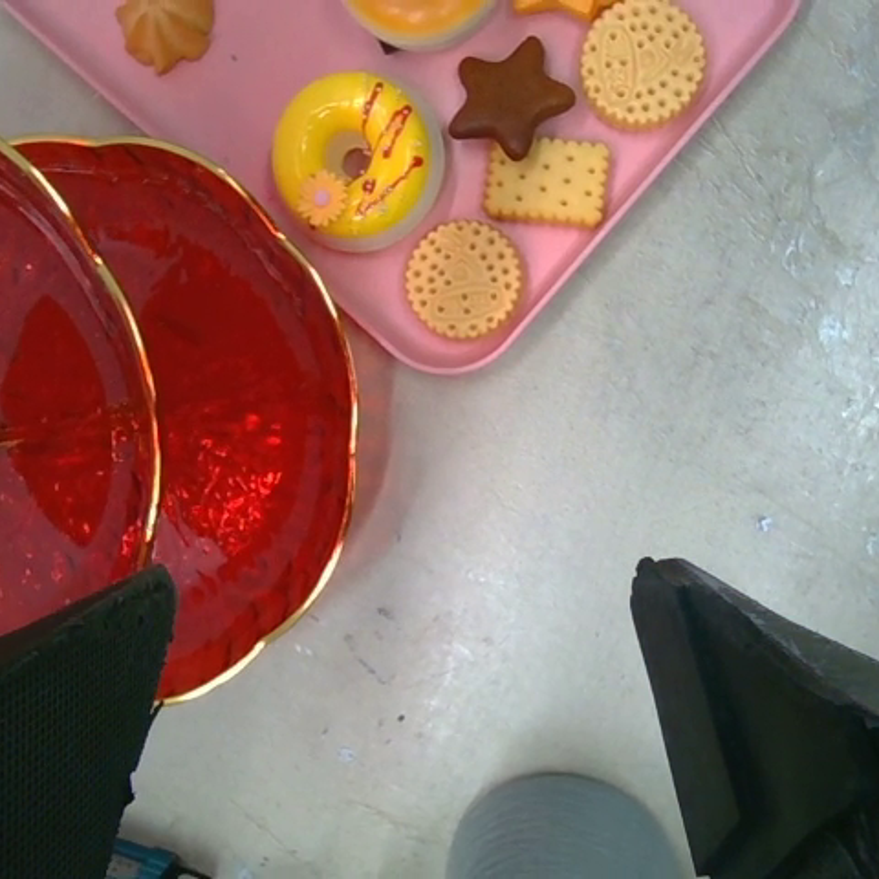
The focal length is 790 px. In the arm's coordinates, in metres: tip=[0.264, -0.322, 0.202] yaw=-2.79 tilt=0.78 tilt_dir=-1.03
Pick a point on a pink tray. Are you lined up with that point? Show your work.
Pink tray: at (288, 41)
Going straight down, the gripper lands at: (517, 475)
Error right in the image ≈ -0.096 m
Error up in the image ≈ 0.180 m
Image right, in the arm's axes = (cos(yaw), sin(yaw)) = (cos(-2.79), sin(-2.79)) = (-0.939, -0.344)
Image up, in the arm's axes = (-sin(yaw), cos(yaw)) = (0.344, -0.939)
Move = error right × image right + error up × image up = -0.096 × (-0.939, -0.344) + 0.180 × (0.344, -0.939) = (0.152, -0.136) m
Goal = tip + move = (0.264, -0.322) + (0.152, -0.136) = (0.416, -0.458) m
Distance to move = √(0.152² + (-0.136)²) = 0.204 m
Lined up (within 0.02 m)? 0.204 ≥ 0.02, so no
